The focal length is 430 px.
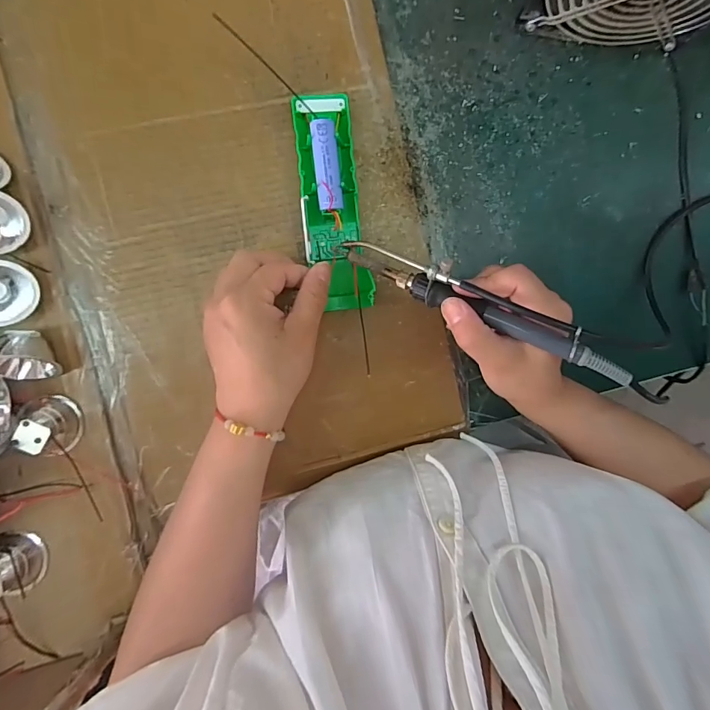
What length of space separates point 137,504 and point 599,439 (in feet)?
1.121

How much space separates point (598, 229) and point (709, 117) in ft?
0.414

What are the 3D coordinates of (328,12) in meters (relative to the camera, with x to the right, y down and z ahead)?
(-0.019, -0.262, 0.304)

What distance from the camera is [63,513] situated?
34.5 cm

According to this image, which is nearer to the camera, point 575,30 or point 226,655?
point 226,655

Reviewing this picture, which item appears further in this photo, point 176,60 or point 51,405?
point 51,405

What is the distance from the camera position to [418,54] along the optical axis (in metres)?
0.314

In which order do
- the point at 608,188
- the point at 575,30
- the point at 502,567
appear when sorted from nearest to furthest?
the point at 502,567
the point at 575,30
the point at 608,188

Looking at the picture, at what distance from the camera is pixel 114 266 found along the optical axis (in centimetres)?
34.0

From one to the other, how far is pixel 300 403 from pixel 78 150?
0.806 ft

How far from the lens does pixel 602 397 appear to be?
323mm

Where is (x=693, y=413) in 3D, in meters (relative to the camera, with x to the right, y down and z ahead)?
(0.844, 0.140, 1.012)

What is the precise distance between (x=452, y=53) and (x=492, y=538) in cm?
34.9

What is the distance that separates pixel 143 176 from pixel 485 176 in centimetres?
26.4

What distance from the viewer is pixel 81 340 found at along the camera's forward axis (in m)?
0.341

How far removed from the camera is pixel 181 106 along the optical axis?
1.051 ft

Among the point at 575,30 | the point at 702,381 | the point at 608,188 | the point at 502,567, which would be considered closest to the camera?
the point at 502,567

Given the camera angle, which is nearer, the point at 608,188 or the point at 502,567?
the point at 502,567

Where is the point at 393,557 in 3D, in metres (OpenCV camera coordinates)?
(0.024, 0.111, 0.260)

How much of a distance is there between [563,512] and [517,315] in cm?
11.9

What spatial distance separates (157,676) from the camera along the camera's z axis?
26.8cm

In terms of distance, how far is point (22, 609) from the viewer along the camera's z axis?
1.128 feet

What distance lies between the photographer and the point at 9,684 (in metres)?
0.342
